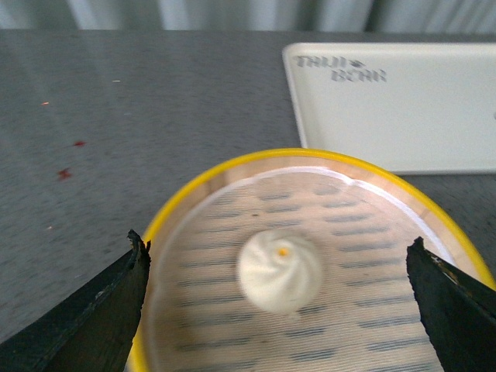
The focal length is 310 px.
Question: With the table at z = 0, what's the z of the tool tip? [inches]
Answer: I'd estimate 5.6 in.

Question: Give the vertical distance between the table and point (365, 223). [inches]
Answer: Its height is 0.8 in.

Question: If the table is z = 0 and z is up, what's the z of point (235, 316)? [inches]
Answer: It's 0.8 in up.

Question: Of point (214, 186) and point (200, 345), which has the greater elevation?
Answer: Point (214, 186) is higher.

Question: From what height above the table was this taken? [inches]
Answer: The camera is at 9.2 in.

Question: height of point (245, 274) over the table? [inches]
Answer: It's 1.1 in up.

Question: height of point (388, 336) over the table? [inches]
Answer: It's 0.6 in up.

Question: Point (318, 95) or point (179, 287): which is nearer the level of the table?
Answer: Point (318, 95) is lower.

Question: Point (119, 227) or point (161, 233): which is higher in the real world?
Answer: It's point (161, 233).

